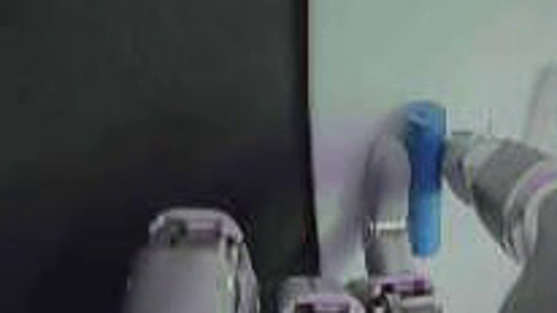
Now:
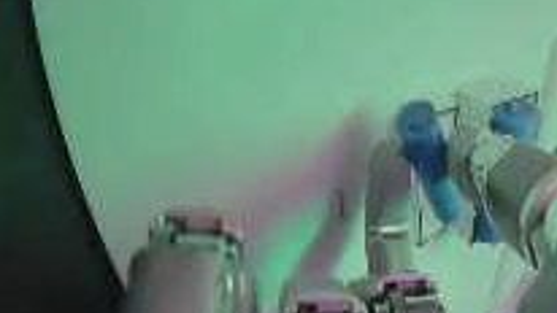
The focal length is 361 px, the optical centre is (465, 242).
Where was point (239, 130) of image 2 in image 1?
[430, 43]
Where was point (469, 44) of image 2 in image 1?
out of view
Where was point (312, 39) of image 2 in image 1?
out of view
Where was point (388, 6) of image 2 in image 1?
out of view
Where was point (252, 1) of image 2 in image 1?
out of view
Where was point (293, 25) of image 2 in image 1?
out of view
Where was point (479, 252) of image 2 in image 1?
out of view
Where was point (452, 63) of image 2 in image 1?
out of view
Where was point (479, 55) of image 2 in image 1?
out of view
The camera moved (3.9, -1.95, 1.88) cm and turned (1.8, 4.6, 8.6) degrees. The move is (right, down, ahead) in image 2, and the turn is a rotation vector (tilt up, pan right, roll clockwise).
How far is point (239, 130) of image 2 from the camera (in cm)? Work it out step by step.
In image 1: (430, 43)
Lens distortion: too large to triangulate
Depth by eye ≈ 9.3 cm
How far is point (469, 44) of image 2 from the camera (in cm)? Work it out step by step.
In image 1: out of view, so can't triangulate
Depth by eye ≈ 15.4 cm
